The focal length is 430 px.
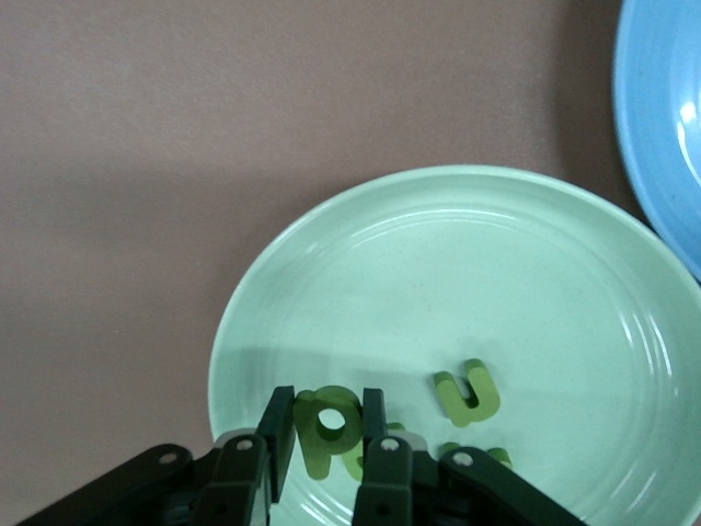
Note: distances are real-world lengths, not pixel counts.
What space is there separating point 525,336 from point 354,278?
7.6 cm

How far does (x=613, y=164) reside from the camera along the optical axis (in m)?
0.162

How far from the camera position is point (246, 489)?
0.299ft

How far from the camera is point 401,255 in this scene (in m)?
0.174

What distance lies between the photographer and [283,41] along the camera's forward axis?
0.549 feet

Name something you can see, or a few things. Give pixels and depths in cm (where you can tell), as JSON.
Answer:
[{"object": "green plate", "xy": [548, 252], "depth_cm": 16.6}, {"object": "green letter", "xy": [326, 424]}]

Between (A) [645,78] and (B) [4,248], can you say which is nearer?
(A) [645,78]

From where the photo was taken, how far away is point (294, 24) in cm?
16.6

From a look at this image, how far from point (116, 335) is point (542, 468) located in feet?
0.684

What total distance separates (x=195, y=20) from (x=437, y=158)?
11.2 centimetres

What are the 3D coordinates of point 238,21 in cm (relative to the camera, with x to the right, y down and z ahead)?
(-4.6, -9.8, 16.8)

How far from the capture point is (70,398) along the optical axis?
0.710 ft

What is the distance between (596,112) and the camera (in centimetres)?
15.9

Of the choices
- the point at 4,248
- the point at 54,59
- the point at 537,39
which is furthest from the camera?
the point at 4,248

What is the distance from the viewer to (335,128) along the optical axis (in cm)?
17.2

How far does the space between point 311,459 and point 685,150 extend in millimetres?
172

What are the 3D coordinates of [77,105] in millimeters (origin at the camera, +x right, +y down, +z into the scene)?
(-120, -70, 183)

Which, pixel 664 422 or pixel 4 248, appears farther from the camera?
pixel 4 248
